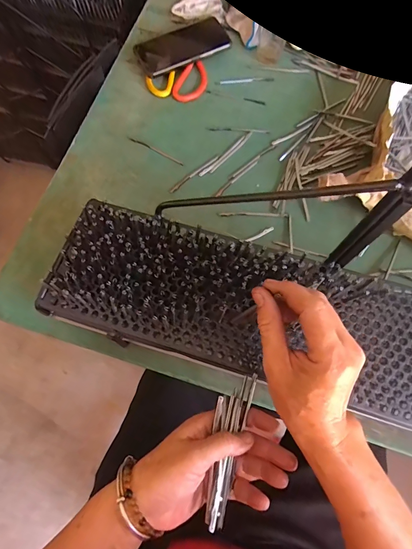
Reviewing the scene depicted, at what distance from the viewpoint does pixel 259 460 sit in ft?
0.966

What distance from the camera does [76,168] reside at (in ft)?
1.678

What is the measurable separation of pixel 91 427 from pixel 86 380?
13.6 cm

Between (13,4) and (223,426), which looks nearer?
(223,426)

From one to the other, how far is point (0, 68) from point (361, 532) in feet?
4.461

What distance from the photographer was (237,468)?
29.6 centimetres

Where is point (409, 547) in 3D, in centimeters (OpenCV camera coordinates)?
(13.9, 18.6, 22.2)

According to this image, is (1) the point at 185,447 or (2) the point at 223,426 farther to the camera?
(2) the point at 223,426

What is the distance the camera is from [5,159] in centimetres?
119.6

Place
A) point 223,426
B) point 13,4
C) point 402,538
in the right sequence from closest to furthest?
point 402,538
point 223,426
point 13,4

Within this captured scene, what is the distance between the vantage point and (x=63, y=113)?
0.526 metres

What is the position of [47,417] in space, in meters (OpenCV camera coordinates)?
(-0.469, 0.424, 0.962)

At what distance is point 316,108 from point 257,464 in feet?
1.773

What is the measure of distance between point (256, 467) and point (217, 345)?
4.58 inches

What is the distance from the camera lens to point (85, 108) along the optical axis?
1.818ft

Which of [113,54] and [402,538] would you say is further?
[113,54]

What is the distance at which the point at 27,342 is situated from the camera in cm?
103.7

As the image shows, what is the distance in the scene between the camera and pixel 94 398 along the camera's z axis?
98.7cm

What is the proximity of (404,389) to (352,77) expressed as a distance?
0.527 m

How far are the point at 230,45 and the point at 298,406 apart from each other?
618mm

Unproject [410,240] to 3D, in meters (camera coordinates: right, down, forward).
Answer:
(0.294, -0.049, 0.467)

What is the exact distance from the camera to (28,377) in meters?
1.005

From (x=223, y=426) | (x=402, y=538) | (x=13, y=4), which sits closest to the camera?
(x=402, y=538)
